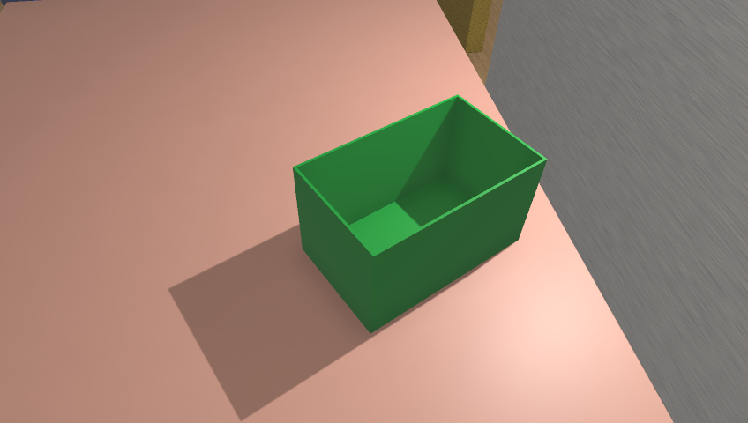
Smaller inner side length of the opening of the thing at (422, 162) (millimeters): 171 millimetres
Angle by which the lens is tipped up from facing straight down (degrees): 43°
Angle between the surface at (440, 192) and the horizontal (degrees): 0°
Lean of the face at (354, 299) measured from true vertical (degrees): 0°
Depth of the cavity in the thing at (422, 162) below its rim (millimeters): 167 millimetres
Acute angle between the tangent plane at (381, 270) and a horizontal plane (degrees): 90°
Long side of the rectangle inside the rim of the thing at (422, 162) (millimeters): 281 millimetres
